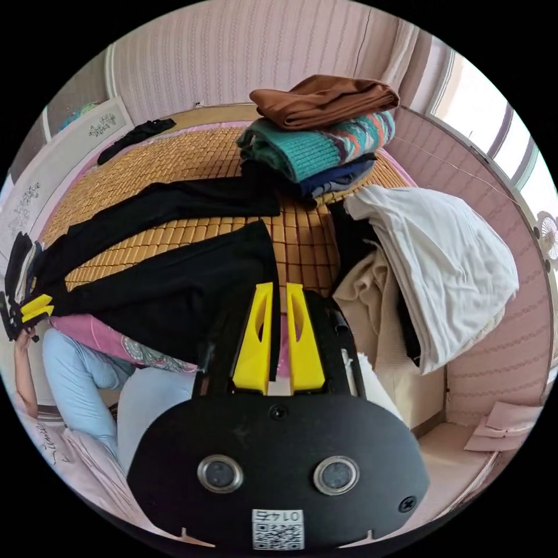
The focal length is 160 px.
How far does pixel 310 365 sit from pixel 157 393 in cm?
27.1

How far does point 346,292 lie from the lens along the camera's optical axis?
0.180 meters

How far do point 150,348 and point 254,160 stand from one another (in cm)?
42.9

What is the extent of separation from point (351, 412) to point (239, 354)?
5.2cm

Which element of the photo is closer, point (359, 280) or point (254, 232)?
point (359, 280)

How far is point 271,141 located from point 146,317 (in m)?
0.341

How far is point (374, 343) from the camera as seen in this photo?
16.5cm

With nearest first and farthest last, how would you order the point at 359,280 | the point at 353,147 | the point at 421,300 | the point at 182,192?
1. the point at 421,300
2. the point at 359,280
3. the point at 353,147
4. the point at 182,192

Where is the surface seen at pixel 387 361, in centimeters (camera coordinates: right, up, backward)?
(12.2, -8.5, -14.7)

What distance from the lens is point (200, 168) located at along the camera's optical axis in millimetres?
351

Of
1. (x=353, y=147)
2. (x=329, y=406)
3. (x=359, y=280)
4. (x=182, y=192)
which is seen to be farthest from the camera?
(x=182, y=192)

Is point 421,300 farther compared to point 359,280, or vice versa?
point 359,280

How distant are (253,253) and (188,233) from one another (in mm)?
132

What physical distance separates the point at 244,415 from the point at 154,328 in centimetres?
23.6

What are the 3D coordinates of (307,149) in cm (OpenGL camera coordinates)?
(4.5, 21.8, -20.5)

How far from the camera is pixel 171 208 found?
273mm

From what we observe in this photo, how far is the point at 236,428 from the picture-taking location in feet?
0.127

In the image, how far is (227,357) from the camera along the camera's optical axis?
0.217 feet

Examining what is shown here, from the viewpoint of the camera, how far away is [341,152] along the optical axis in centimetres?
20.8

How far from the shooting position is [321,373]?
0.199ft

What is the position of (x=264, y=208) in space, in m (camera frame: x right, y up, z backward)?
(-0.028, 0.145, -0.289)

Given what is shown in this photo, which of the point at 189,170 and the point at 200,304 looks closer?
the point at 200,304

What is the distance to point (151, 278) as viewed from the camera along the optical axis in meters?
0.214
